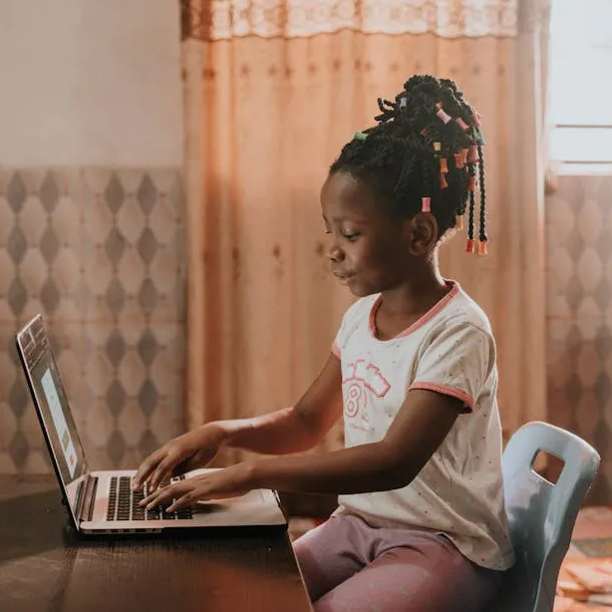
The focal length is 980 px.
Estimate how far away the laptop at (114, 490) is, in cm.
124.6
